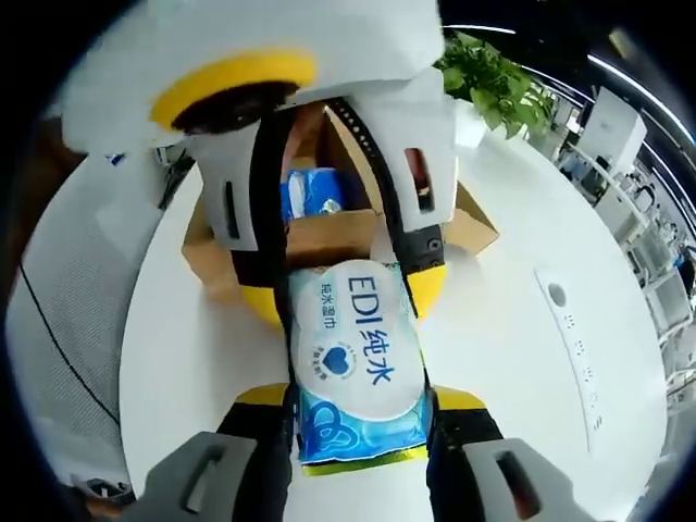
(1) I want to know how far the surface at x=547, y=230 is from the surface at x=274, y=351. Reply in plain English.
Solution: Estimated: 48.2 cm.
(2) The surface at x=385, y=258 — depth? Reply in plain English.
Solution: Its depth is about 24.7 cm.
(3) Pick the nearer of the surface at x=526, y=202 and the surface at x=274, y=351. Reply in plain English.
Solution: The surface at x=274, y=351 is the nearer one.
(4) What's the straight distance from the surface at x=385, y=258 over to the surface at x=220, y=278? Reply in plain English.
Solution: Around 16.8 cm, point to point.
(5) Where along the depth axis is the surface at x=173, y=328, counting from the camera? Reply in plain English.
Solution: Its depth is about 18.5 cm.
(6) Check which of the surface at x=309, y=165 and the surface at x=220, y=278 is farther from the camera. Reply in plain English.
Solution: I'd go with the surface at x=309, y=165.
